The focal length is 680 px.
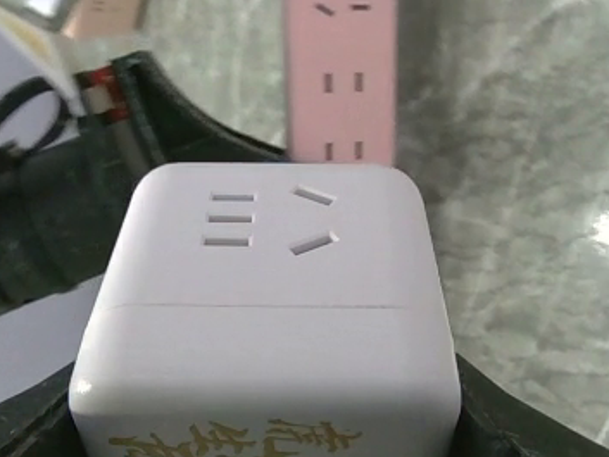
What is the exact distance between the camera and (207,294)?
0.348 feet

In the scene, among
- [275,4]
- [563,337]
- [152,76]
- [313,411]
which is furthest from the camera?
[275,4]

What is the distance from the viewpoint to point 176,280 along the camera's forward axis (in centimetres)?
10.9

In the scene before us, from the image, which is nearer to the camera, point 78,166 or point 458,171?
point 78,166

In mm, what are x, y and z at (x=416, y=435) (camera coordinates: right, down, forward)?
(16, 30, 97)

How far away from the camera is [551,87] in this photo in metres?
0.247

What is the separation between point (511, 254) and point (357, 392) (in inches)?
7.92

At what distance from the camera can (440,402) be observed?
0.311ft

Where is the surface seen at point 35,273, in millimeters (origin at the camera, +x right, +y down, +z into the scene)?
(-104, 18, 261)

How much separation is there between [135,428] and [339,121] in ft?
0.637

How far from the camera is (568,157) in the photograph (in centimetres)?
24.8

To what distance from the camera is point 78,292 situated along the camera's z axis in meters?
0.830

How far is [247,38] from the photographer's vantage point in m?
0.410

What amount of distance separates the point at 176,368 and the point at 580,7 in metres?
0.200

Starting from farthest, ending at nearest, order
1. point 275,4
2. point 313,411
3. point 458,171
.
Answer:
point 275,4 → point 458,171 → point 313,411

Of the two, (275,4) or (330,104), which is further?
(275,4)

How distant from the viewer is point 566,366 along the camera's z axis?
26.8cm

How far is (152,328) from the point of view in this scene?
10.1 centimetres

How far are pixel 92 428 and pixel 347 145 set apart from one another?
7.71 inches

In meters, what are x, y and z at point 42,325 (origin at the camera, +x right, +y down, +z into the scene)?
(-0.318, 0.117, 0.813)

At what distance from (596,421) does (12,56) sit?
0.701m

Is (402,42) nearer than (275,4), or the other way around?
(402,42)
